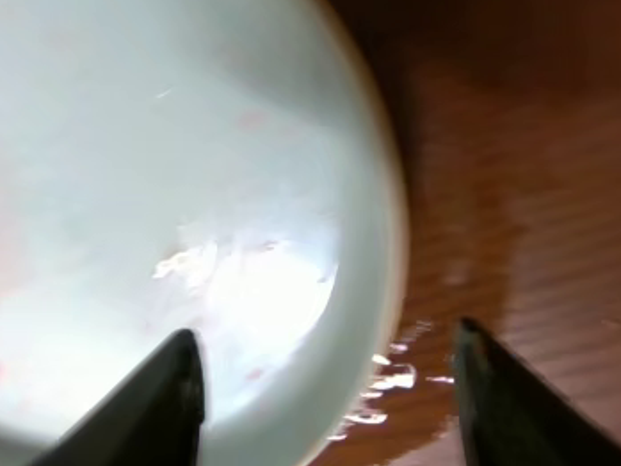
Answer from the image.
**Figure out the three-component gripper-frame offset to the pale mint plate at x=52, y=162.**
I'd say 7.0 cm to the left, 0.6 cm up and 6.8 cm forward.

